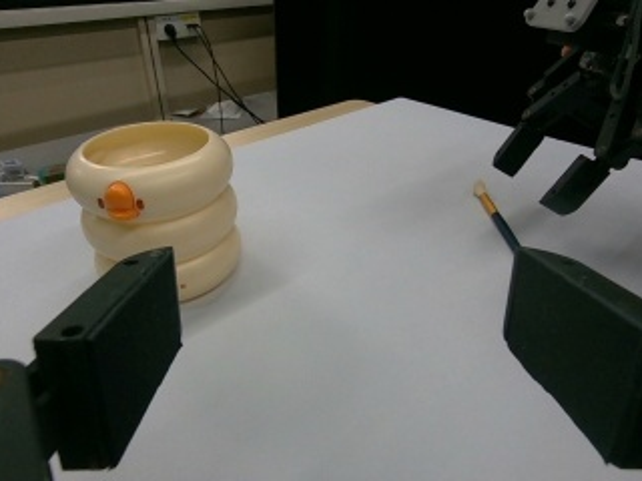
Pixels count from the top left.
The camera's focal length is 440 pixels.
Work out how far the point at (500, 333) is from the camera's viewpoint. (Unit: millimeters) A rough figure will do. 277 mm
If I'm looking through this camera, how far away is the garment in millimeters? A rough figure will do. No garment in this image
Point to the holder, then give the depth in millimeters. (155, 205), 243 mm
